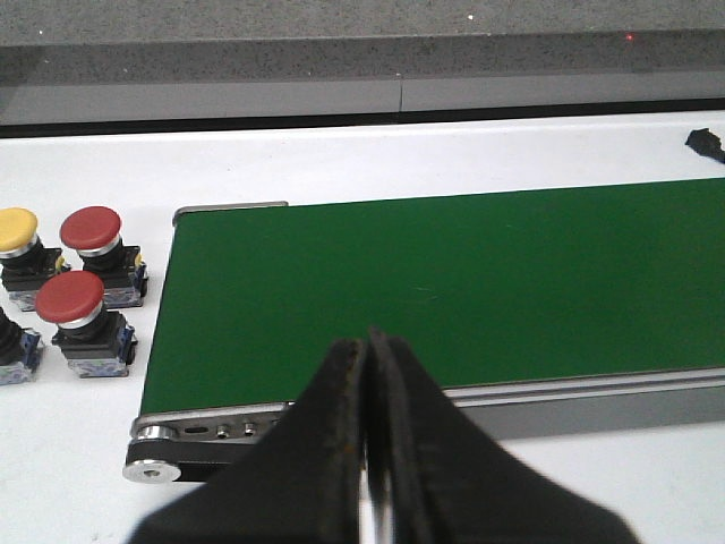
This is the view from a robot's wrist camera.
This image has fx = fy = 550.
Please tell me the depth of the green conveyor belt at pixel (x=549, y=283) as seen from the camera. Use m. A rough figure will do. The camera is 0.34 m from the green conveyor belt at pixel (x=549, y=283).
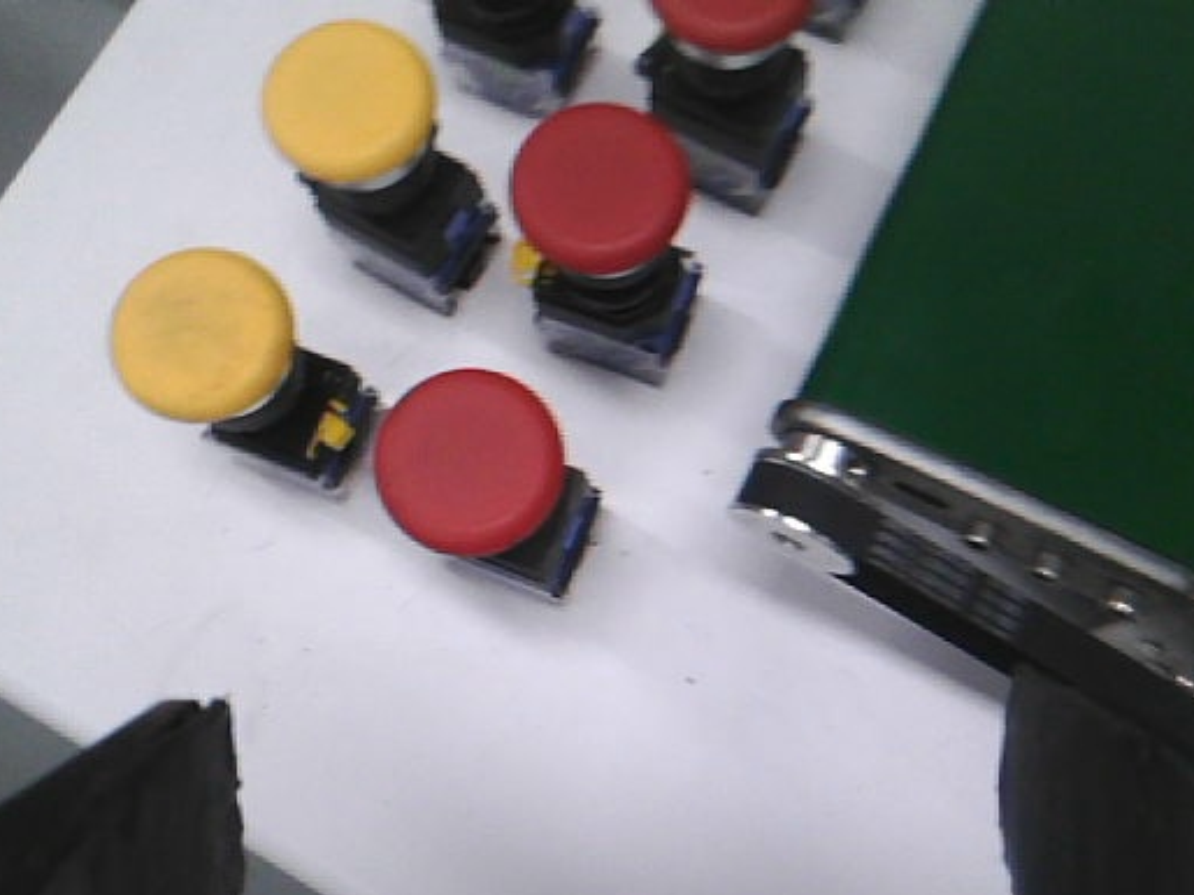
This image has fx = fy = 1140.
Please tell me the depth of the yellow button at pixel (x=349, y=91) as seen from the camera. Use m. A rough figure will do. The camera is 0.24 m from the yellow button at pixel (x=349, y=91).
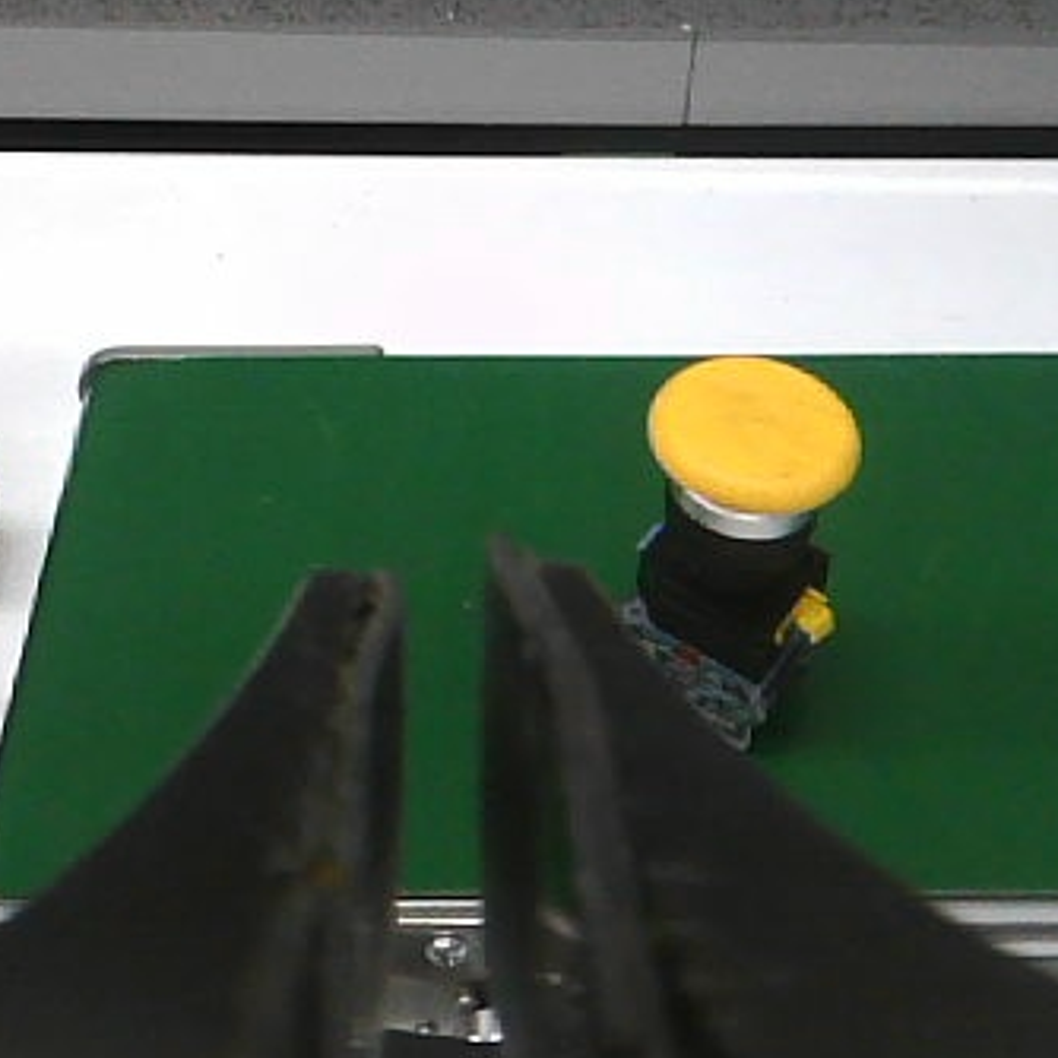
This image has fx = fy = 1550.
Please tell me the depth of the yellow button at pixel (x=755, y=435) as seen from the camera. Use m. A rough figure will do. The camera is 0.28 m from the yellow button at pixel (x=755, y=435).
